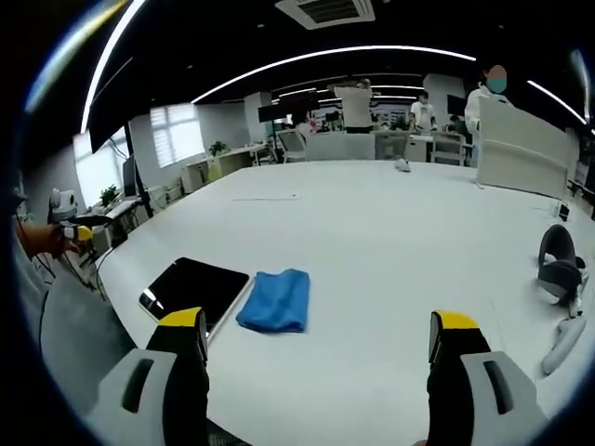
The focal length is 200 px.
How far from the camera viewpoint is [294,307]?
247mm

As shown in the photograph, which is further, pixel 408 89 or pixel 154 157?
pixel 408 89

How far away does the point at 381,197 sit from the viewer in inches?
22.14

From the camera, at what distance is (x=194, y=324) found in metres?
0.081

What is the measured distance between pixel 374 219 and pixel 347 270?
188mm

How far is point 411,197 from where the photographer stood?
0.542 meters

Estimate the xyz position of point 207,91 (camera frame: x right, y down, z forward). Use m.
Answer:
(-2.813, -3.686, 3.881)

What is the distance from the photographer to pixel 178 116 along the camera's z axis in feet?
12.701

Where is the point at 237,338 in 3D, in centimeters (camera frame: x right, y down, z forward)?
(-9.8, 15.2, 21.8)

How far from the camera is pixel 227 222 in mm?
537

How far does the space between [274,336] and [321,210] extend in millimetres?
369

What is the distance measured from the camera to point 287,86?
5088mm

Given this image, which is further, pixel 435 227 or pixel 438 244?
pixel 435 227

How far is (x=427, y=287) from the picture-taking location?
252mm

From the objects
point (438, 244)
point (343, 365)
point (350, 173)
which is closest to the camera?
point (343, 365)

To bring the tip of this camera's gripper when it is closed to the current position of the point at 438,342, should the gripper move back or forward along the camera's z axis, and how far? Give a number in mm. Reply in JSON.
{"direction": "back", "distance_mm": 61}

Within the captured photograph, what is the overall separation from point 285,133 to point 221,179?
125.8cm

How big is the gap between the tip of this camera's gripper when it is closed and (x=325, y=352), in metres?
0.116

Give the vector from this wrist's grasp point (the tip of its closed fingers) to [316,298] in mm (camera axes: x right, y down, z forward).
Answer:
(-2, 52, 144)

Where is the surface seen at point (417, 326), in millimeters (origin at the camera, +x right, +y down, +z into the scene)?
(139, 131, 200)

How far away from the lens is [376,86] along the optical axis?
4.581 metres

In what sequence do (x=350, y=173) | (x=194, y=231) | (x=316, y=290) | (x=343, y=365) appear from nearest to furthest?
(x=343, y=365) → (x=316, y=290) → (x=194, y=231) → (x=350, y=173)

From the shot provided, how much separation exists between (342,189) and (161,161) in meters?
5.232

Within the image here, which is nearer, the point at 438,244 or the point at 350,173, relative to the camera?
the point at 438,244

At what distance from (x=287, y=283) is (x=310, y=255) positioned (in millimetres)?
98

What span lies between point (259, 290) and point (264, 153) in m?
4.464

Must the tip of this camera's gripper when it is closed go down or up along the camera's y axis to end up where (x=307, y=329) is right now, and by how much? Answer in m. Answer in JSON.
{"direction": "down", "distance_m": 0.079}
